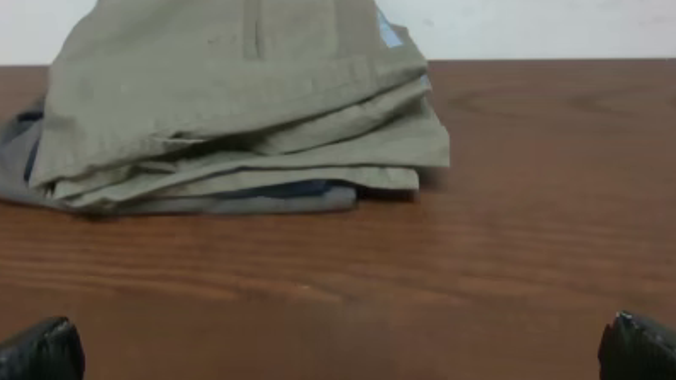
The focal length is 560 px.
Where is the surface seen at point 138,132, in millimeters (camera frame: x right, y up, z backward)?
(-132, 39, -365)

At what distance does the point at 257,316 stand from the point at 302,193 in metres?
0.097

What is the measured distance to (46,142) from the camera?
39.3 centimetres

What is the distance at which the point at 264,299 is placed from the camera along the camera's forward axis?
0.335 meters

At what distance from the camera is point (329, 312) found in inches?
12.72

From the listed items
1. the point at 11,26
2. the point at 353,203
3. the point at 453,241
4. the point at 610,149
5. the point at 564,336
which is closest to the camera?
the point at 564,336

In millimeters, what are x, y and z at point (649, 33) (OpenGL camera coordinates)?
(326, 164, -562)

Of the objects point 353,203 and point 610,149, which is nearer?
point 353,203

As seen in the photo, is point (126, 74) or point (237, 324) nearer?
point (237, 324)

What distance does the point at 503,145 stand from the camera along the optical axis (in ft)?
1.499

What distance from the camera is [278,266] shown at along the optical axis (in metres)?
0.356

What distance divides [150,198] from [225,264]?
0.264 feet

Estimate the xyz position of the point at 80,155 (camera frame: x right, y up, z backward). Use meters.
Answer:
(-0.174, 0.023, -0.373)

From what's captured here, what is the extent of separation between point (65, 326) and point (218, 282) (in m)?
0.258

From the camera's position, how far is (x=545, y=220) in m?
0.378

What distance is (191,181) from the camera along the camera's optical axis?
388 millimetres

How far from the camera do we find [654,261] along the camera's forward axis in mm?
341

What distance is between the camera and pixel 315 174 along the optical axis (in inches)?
14.90

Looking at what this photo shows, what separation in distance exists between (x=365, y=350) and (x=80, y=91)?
0.866 feet

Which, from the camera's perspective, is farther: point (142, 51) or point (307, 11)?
point (307, 11)

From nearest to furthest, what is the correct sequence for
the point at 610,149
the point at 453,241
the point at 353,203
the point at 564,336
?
the point at 564,336, the point at 453,241, the point at 353,203, the point at 610,149

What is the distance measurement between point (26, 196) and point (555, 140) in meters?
0.416

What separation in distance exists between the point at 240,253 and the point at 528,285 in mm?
181
